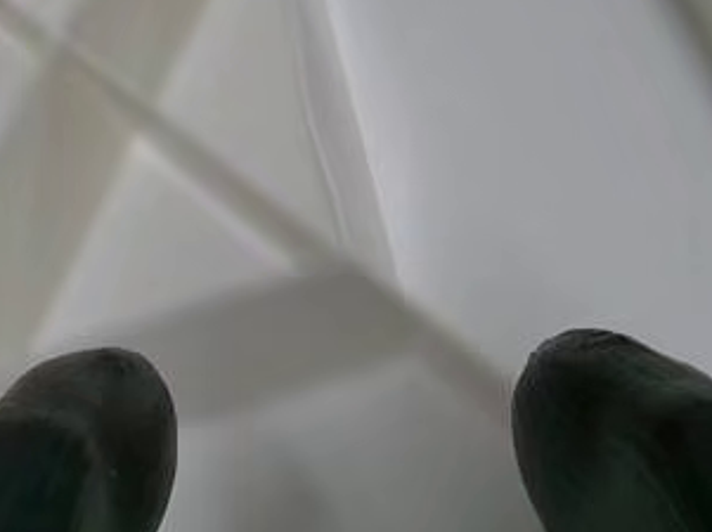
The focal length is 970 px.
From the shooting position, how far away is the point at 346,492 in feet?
0.442

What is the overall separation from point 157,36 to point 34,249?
0.171ft

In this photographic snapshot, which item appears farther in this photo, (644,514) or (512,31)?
(512,31)

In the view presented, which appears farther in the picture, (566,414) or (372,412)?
(372,412)

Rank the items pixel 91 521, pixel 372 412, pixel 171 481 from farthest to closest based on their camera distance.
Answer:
pixel 372 412 > pixel 171 481 > pixel 91 521

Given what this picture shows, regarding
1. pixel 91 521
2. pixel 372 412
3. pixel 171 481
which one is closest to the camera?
pixel 91 521

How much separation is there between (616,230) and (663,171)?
12 mm

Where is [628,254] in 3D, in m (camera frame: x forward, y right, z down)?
(0.145, 0.039, -0.002)

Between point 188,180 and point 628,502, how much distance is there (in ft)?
0.402

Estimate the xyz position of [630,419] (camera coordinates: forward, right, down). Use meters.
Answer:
(0.080, 0.022, 0.012)

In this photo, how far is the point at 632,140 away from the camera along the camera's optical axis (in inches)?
6.05

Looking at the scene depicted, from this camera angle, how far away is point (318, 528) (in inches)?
5.24

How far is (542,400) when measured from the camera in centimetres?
9.5

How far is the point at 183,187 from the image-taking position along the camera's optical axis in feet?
0.595

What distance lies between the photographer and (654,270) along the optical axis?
14.2 centimetres

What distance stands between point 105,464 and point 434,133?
105 mm

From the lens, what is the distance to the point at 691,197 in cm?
14.5

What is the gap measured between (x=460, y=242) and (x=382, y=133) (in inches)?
1.07

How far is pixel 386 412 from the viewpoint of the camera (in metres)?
0.140

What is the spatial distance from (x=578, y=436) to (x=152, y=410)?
39 mm

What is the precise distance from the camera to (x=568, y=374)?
0.303 feet

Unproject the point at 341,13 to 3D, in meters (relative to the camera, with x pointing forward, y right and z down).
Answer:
(0.187, -0.003, -0.048)

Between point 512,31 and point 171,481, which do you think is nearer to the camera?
point 171,481
